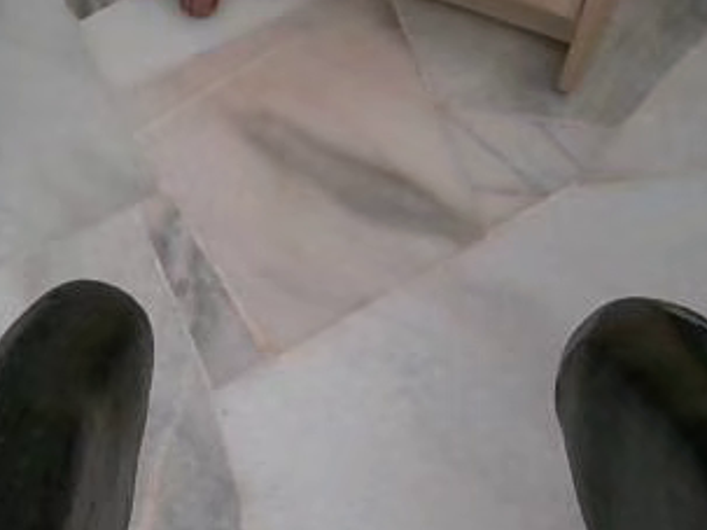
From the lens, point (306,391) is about 78 cm away.
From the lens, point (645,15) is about 99 cm away.
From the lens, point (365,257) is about 84 cm away.
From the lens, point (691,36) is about 98 cm away.
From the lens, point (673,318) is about 9 cm away.
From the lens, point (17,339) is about 9 cm away.
